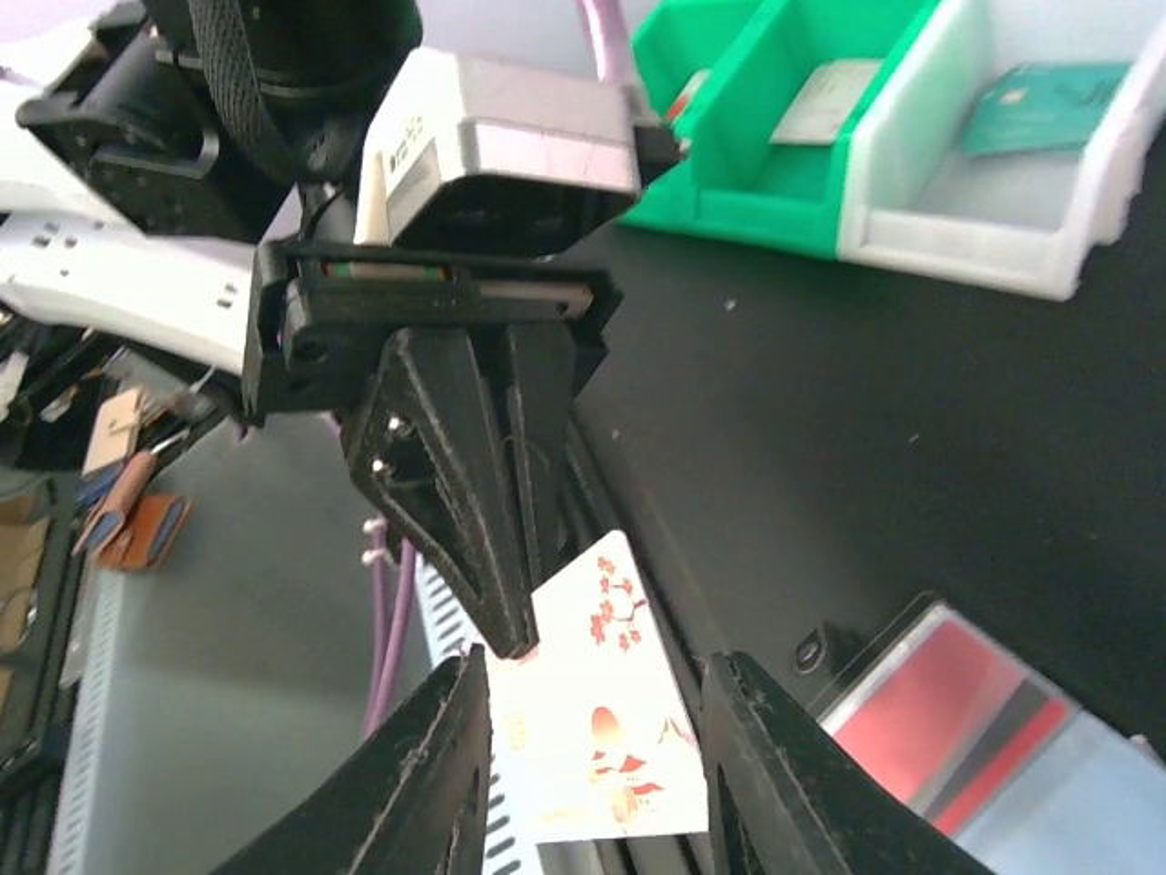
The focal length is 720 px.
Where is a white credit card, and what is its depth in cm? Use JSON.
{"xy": [593, 728], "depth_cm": 14.9}
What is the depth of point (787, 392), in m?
0.414
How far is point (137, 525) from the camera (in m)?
0.705
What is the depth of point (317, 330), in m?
0.161
